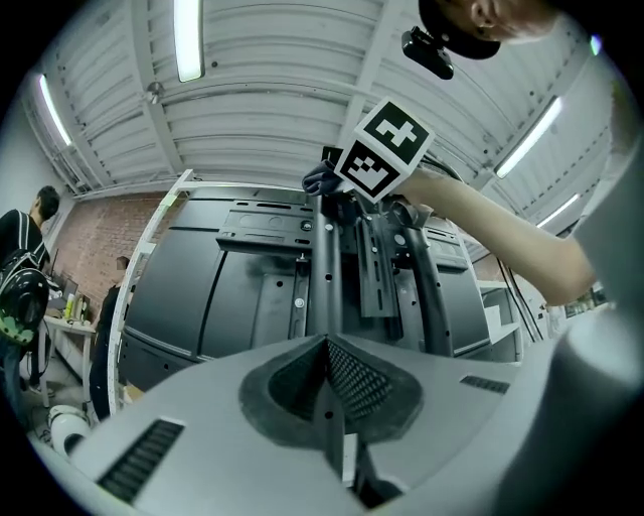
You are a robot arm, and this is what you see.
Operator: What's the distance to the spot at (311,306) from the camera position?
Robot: 214 millimeters
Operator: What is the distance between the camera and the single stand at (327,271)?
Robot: 225 millimeters
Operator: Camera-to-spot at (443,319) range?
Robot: 220 millimeters
